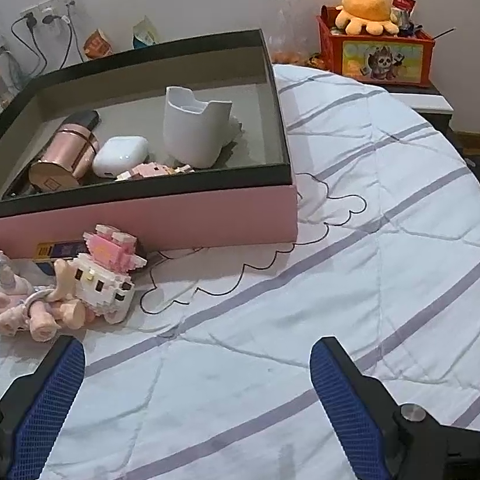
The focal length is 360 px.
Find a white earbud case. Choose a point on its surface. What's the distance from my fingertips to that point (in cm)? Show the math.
Where the fingertips would meet: at (198, 348), depth ≈ 12.9 cm
White earbud case: at (122, 155), depth ≈ 27.6 cm
Forward = object depth − fingertip depth = 27.6 − 12.9 = 14.7 cm
Right of the fingertips ≈ -5.9 cm
Down from the fingertips ≈ -11.1 cm
Total distance = √(forward² + right² + down²) = √(14.7² + (-5.9)² + (-11.1)²) = 19.3 cm
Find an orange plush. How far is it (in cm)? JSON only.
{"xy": [366, 7], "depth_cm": 73.7}
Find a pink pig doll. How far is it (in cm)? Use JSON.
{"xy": [16, 304], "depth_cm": 19.6}
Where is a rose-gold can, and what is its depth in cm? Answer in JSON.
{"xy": [61, 152], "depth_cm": 26.1}
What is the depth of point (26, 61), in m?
1.149
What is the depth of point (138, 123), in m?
0.341
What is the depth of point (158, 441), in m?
0.158
